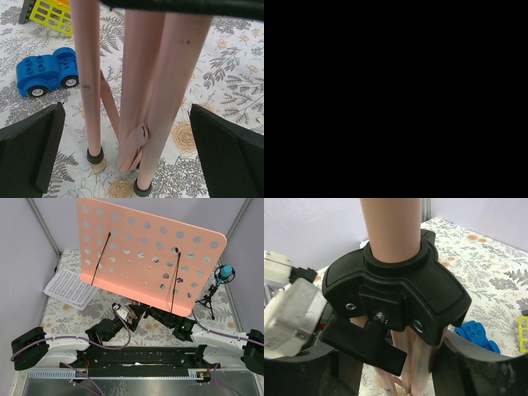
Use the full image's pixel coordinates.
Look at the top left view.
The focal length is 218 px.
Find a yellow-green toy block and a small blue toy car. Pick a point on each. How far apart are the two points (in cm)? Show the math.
Yellow-green toy block: pixel (44, 14), depth ~ 37.0 cm
Small blue toy car: pixel (47, 71), depth ~ 29.7 cm
Gap in the image plane ~ 10.5 cm
Depth gap = 37.0 - 29.7 = 7.3 cm
Straight-line distance = sqrt(gap in the image plane**2 + depth gap**2) = sqrt(10.5**2 + 7.3**2) = 12.8 cm
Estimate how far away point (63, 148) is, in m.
0.270
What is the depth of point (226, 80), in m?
0.326
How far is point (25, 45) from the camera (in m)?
0.376
